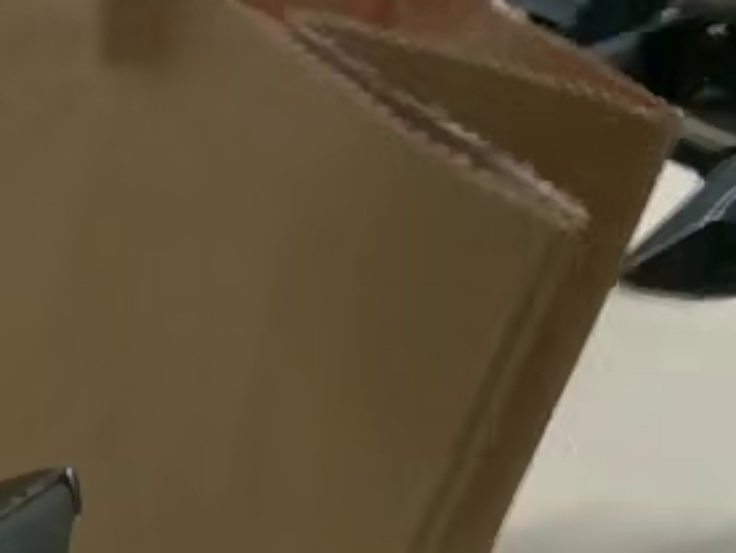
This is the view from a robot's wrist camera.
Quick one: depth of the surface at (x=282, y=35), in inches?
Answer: Somewhere near 5.0 inches.
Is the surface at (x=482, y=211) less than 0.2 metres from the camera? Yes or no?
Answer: Yes
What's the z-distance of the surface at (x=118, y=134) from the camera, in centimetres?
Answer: 13.9 centimetres or so.
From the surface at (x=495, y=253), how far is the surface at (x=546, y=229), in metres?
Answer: ~0.006 metres
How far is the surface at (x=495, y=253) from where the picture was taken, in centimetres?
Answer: 11.4 centimetres or so.
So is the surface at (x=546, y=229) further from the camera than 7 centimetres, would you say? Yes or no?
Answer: Yes
